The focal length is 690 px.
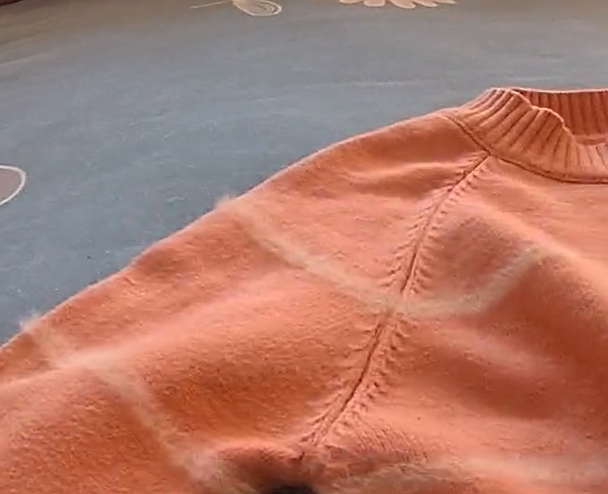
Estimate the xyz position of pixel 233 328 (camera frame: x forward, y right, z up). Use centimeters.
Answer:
(24.1, -2.5, -2.8)

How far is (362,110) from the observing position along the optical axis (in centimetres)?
42.8

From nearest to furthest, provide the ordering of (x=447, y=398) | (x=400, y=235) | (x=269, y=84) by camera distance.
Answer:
(x=447, y=398) < (x=400, y=235) < (x=269, y=84)

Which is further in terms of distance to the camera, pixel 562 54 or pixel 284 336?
pixel 562 54

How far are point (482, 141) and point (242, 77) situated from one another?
19.7 cm

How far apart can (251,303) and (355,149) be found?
0.134 m

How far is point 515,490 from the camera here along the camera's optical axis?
0.622 ft

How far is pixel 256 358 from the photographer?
0.234 m

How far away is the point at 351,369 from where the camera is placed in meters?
0.236

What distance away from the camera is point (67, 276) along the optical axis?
1.044ft

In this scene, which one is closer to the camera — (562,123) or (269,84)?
(562,123)

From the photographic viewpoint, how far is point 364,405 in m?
0.223

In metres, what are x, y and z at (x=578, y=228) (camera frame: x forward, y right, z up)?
(0.310, 0.128, 0.011)

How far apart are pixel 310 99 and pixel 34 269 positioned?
0.208 meters

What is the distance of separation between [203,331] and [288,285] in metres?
0.046

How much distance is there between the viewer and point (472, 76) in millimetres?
469

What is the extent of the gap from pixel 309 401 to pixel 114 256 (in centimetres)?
14.4

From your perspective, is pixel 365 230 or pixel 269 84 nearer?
pixel 365 230

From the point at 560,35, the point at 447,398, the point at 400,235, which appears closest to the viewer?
the point at 447,398

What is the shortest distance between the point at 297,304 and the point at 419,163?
13.2 cm

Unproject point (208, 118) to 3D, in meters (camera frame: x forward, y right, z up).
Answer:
(0.437, -0.063, 0.082)

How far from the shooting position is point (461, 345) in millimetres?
248

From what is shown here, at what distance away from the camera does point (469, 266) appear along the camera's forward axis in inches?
11.07
